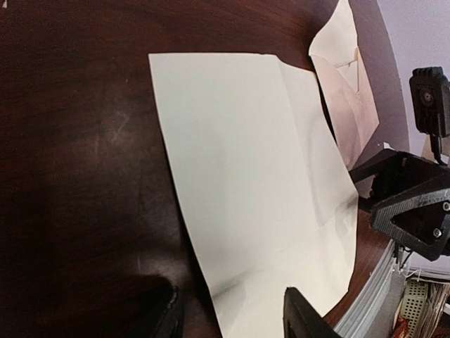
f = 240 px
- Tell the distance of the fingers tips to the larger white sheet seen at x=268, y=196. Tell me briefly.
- Looks like 59 mm.
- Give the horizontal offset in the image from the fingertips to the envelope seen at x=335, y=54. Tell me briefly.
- Probably 95 mm right.
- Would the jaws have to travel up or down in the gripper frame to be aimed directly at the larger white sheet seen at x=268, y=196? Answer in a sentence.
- Move the gripper up.
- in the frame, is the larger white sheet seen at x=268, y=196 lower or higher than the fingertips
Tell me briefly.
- The larger white sheet seen at x=268, y=196 is higher in the frame.
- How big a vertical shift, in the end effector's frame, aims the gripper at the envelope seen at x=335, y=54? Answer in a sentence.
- Go 113 mm up.
